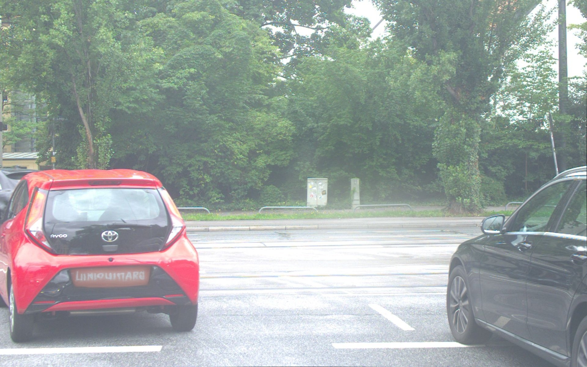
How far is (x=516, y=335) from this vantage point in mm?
8033

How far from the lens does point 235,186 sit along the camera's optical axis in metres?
40.1

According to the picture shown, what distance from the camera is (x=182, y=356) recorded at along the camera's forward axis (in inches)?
332

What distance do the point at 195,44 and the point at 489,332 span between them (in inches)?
1300

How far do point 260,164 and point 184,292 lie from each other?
1180 inches

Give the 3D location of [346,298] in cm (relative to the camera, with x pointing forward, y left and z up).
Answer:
(1162, -61, -131)

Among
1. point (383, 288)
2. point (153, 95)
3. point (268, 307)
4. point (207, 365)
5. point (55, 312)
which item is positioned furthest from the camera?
point (153, 95)

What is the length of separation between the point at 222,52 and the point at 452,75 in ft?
35.8

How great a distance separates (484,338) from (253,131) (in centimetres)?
3037

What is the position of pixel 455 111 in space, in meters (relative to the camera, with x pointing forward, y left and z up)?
(38.04, -5.95, 2.45)

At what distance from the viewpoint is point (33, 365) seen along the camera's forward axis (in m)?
8.03

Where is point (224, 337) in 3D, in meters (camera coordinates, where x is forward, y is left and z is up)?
(9.14, 0.59, -1.37)

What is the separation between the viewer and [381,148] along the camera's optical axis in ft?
130

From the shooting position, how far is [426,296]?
1171 centimetres

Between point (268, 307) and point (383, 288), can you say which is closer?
point (268, 307)

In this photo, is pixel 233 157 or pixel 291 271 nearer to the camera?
pixel 291 271

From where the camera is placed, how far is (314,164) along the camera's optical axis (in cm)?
3911

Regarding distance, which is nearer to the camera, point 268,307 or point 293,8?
point 268,307

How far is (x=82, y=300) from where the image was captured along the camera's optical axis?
8333mm

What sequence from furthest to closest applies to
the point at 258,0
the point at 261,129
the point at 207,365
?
1. the point at 258,0
2. the point at 261,129
3. the point at 207,365

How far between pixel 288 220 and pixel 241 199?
8.33 meters

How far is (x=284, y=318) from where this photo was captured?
402 inches

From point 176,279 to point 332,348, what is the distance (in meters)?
1.42
